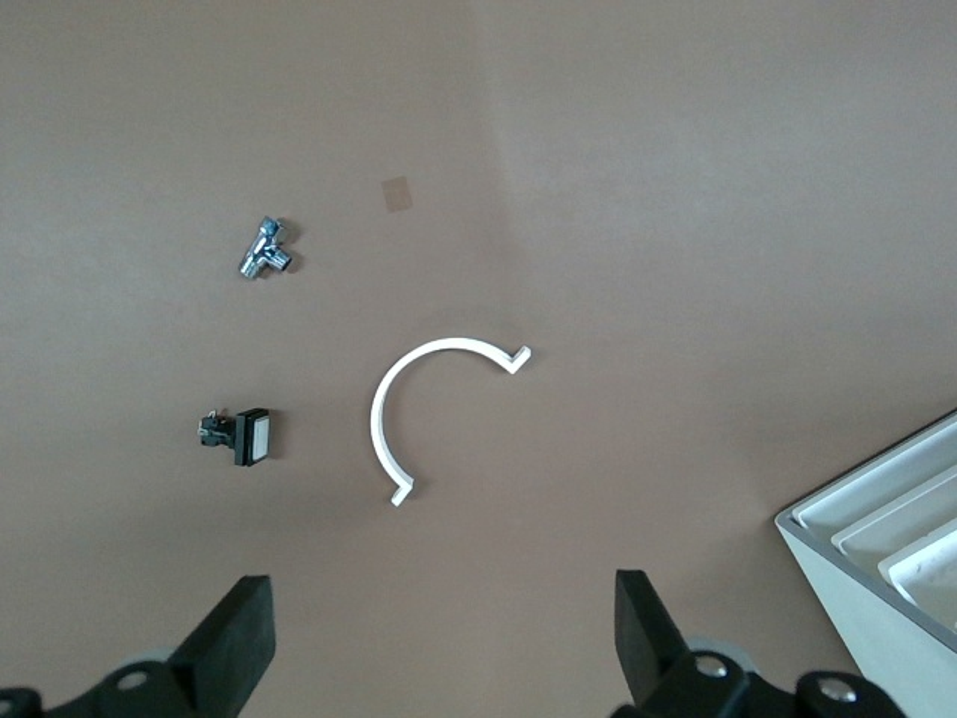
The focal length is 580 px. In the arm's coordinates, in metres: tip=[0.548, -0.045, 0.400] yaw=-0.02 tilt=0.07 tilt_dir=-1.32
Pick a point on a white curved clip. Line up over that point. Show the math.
White curved clip: at (467, 344)
Where the gripper would land: (465, 366)
Error right in the image ≈ 0.003 m
Error up in the image ≈ 0.023 m
Image right, in the arm's axes = (cos(yaw), sin(yaw)) = (cos(-0.02), sin(-0.02)) = (1.000, -0.020)
Image up, in the arm's axes = (-sin(yaw), cos(yaw)) = (0.020, 1.000)
Move = error right × image right + error up × image up = 0.003 × (1.000, -0.020) + 0.023 × (0.020, 1.000) = (0.003, 0.023) m
New position = tip + move = (0.548, -0.045) + (0.003, 0.023) = (0.551, -0.022) m
Length of the move = √(0.003² + 0.023²) = 0.023 m
Lined up already (within 0.02 m)? 0.023 ≥ 0.02, so no
